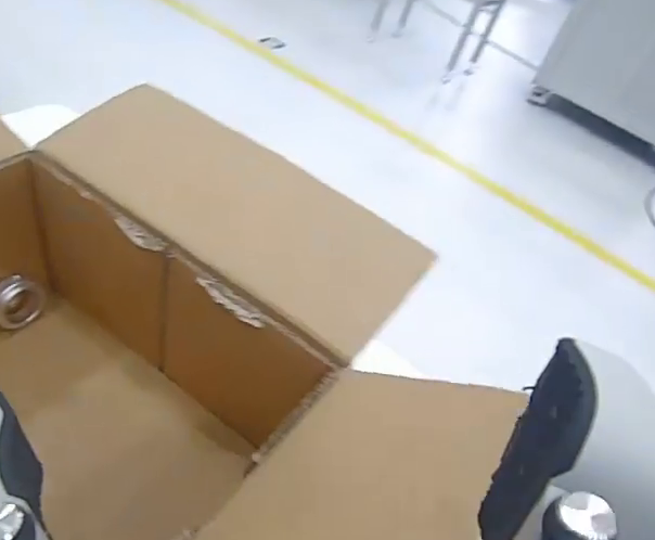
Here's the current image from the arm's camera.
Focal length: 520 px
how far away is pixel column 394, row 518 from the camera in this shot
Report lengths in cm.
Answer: Approximately 21 centimetres.
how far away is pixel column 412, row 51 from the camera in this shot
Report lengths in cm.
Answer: Approximately 323 centimetres.
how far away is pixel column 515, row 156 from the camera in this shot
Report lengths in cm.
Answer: Approximately 258 centimetres.
